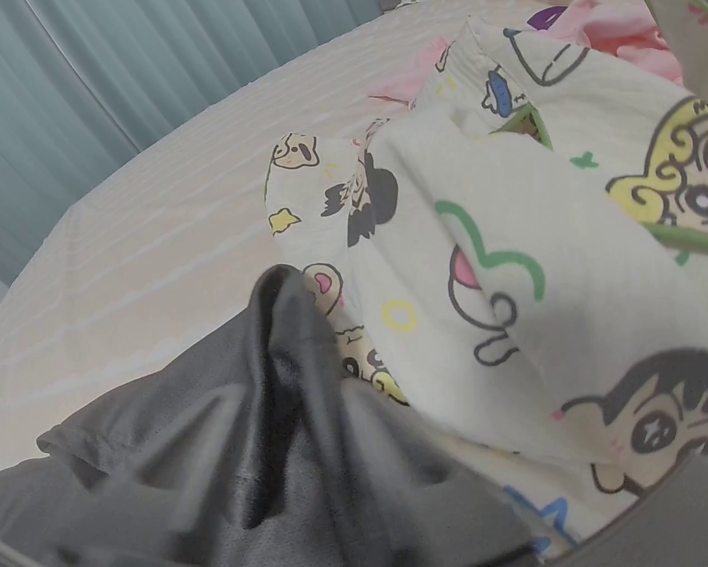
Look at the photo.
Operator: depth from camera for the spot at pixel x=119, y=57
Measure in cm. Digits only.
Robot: 70.6
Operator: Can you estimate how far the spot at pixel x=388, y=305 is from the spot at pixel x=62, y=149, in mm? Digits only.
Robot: 1763
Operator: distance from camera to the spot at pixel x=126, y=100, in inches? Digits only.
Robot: 33.5
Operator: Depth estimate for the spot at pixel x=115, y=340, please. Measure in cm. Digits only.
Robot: 18.5
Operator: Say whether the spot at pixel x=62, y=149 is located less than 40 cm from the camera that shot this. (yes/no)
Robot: No
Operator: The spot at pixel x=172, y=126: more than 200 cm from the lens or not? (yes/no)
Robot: No
